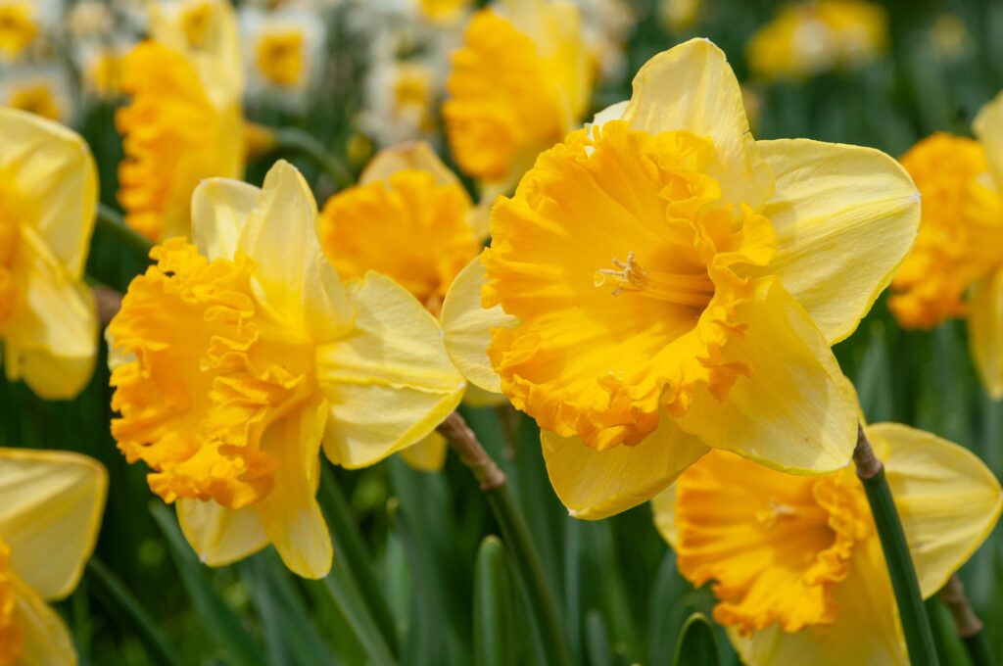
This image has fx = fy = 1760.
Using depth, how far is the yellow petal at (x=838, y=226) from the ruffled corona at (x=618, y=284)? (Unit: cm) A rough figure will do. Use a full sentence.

Measured point to point, the yellow petal at (x=838, y=226) and the ruffled corona at (x=618, y=284) are 4 centimetres apart.

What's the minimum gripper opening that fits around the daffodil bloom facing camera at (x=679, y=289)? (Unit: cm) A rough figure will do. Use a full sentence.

Side to side, the width of the daffodil bloom facing camera at (x=679, y=289) is about 8 centimetres.

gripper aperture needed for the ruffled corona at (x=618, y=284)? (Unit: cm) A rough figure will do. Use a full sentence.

The physical width of the ruffled corona at (x=618, y=284) comes out to 6 centimetres.

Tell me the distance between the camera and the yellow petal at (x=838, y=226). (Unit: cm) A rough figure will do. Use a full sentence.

In camera coordinates, the yellow petal at (x=838, y=226) has a depth of 33 centimetres.

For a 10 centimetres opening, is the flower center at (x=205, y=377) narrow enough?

yes

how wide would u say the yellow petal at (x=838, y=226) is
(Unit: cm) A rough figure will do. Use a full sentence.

For the yellow petal at (x=838, y=226), the width is 4 centimetres.

